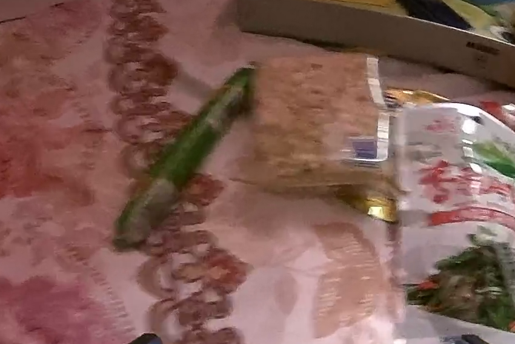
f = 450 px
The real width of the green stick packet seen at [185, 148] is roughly 0.9 inches.
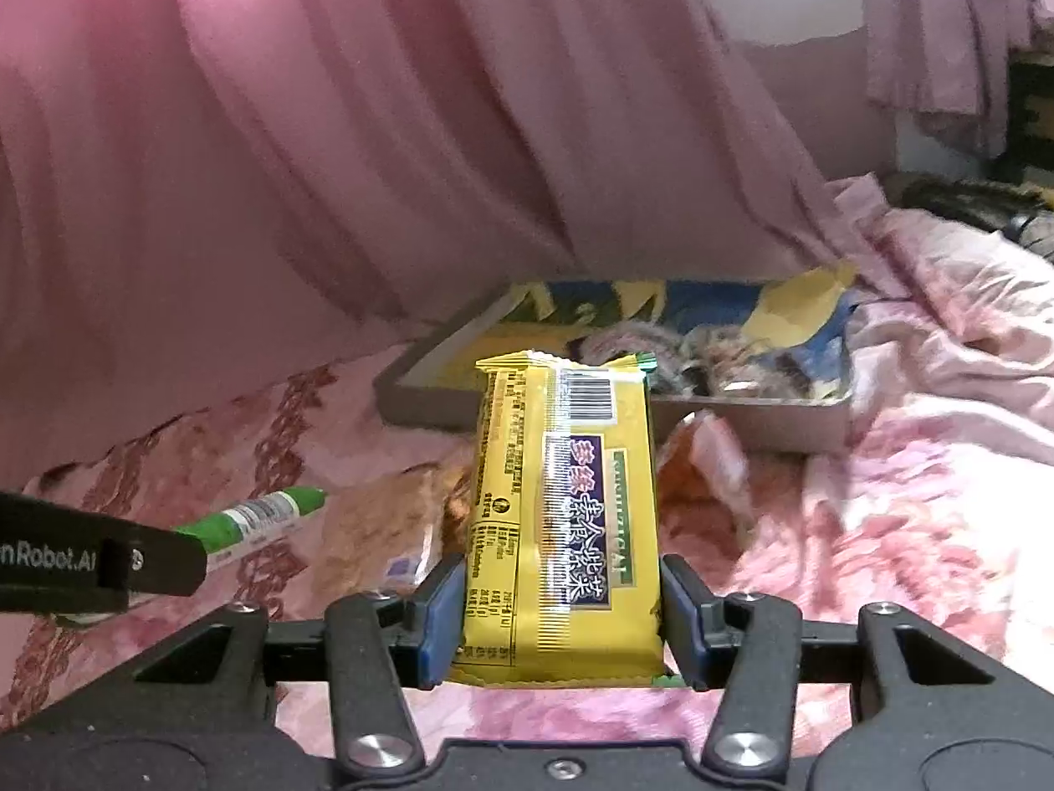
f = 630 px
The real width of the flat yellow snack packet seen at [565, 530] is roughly 1.7 inches.
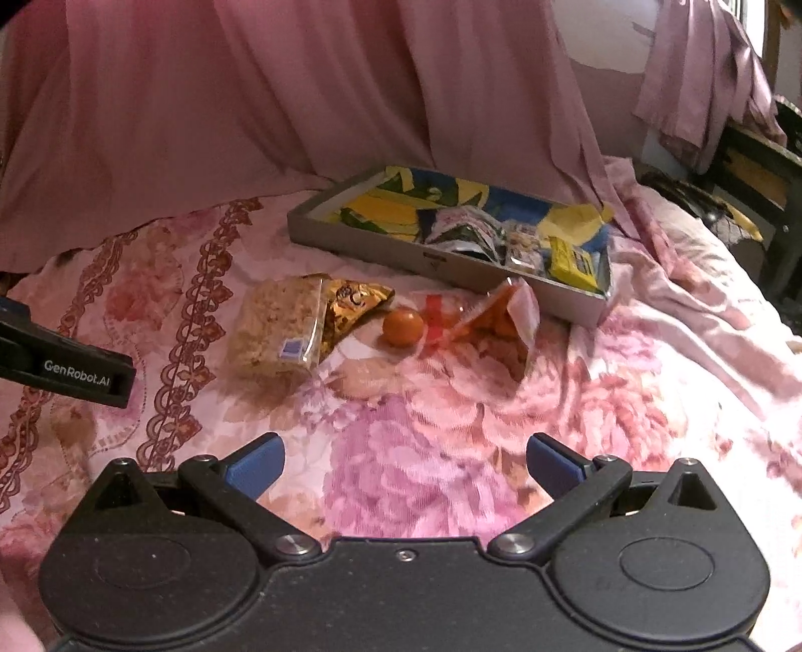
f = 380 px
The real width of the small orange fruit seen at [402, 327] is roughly 1.3 inches.
